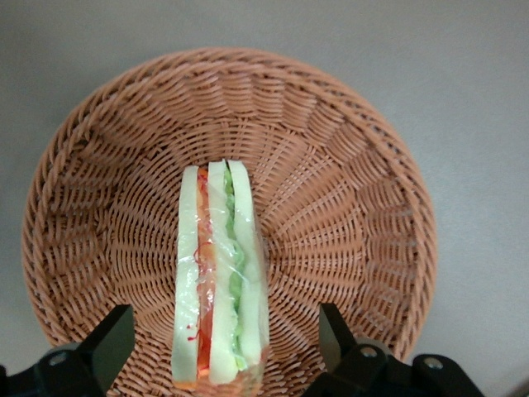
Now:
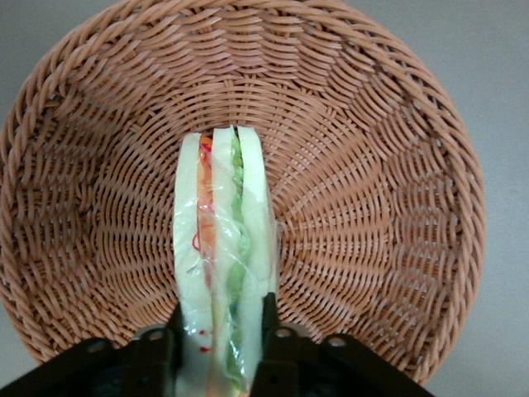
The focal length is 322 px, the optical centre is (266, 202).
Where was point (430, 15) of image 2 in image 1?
[395, 68]
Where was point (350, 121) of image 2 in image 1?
[328, 156]
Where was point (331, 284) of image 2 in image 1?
[312, 294]
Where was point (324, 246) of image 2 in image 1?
[306, 263]
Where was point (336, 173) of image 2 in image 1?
[316, 200]
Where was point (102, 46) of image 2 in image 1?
[121, 102]
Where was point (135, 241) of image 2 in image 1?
[144, 257]
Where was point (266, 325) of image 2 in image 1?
on the gripper
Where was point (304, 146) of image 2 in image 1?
[288, 178]
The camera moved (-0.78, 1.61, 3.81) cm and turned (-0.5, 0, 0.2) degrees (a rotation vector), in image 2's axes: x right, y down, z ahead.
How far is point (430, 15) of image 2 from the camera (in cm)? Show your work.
In image 1: (395, 68)
Lens distortion: small
Without the rotation = (395, 68) rotated by (0.5, 0, -0.2) degrees = (395, 64)
Disparity in y = 64 − 15 = 49 px
Pixels from centre = 64 − 202 = -138 px
Depth = (focal length × move down − pixels from centre × move ahead) ÷ disparity = (322 × 1.61 − (-138) × 3.81) ÷ 49 = (518.42 − (-525.78)) ÷ 49 = 1044.2 ÷ 49 = 21.3 cm
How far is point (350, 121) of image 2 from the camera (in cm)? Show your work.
In image 1: (328, 156)
Lens distortion: small
Without the rotation = (328, 156) rotated by (0.5, 0, -0.2) degrees = (328, 153)
Disparity in y = 153 − 121 = 32 px
Pixels from centre = 153 − 202 = -49 px
Depth = (focal length × move down − pixels from centre × move ahead) ÷ disparity = (322 × 1.61 − (-49) × 3.81) ÷ 32 = (518.42 − (-186.69)) ÷ 32 = 705.11 ÷ 32 = 22.0 cm
